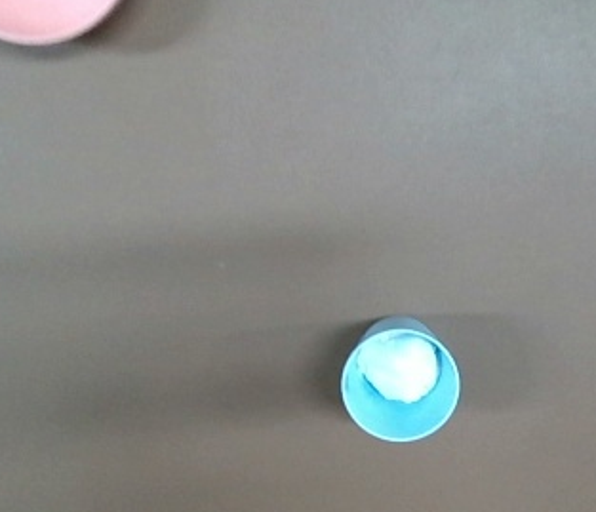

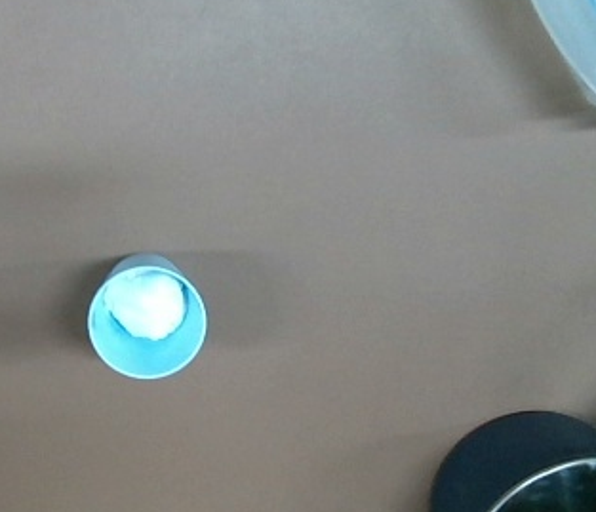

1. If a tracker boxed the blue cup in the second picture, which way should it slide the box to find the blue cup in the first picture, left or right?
Right.
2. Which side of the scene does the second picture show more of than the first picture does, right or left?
Right.
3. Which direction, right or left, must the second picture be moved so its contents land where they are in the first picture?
Right.
